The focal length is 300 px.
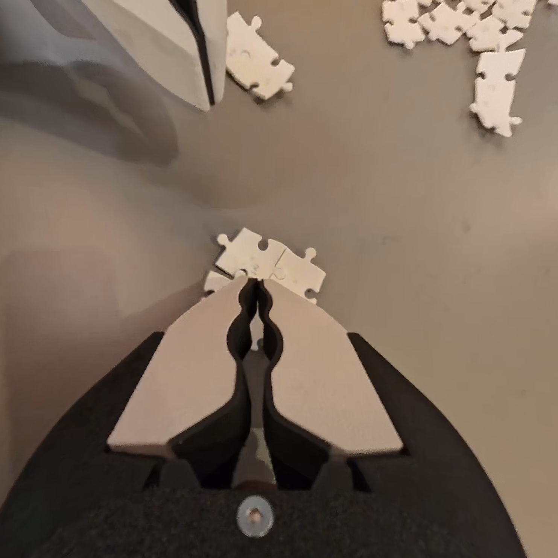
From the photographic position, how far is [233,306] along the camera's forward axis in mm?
104

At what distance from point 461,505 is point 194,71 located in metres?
0.133

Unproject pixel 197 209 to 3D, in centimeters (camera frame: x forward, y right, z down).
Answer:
(16.5, -4.5, -3.6)

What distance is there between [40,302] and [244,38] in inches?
7.35

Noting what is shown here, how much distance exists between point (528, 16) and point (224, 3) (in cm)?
25.0

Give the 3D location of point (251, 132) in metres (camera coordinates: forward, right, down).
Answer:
(0.183, -0.018, -0.082)

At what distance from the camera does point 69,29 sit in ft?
0.356

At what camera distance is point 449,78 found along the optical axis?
220 millimetres

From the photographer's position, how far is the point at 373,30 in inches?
8.53

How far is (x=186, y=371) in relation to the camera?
0.076 m

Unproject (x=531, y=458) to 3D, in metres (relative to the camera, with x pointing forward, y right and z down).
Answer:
(0.168, 0.138, 0.100)

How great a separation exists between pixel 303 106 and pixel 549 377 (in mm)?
214

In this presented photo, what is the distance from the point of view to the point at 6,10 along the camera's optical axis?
0.170 metres

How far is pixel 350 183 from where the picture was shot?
0.615 feet

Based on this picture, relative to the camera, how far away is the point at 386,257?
0.181m

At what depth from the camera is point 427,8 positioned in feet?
0.756
